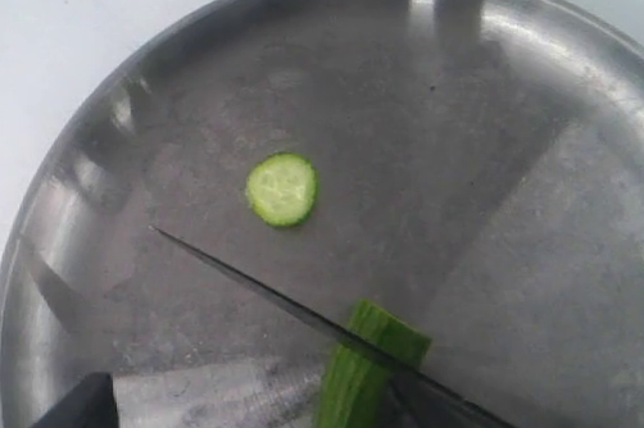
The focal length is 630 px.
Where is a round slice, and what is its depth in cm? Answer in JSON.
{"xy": [281, 190], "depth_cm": 20.9}
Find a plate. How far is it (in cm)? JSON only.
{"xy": [468, 115], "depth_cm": 22.1}
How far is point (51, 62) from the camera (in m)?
0.226
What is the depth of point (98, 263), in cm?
20.7
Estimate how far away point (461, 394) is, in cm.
20.1
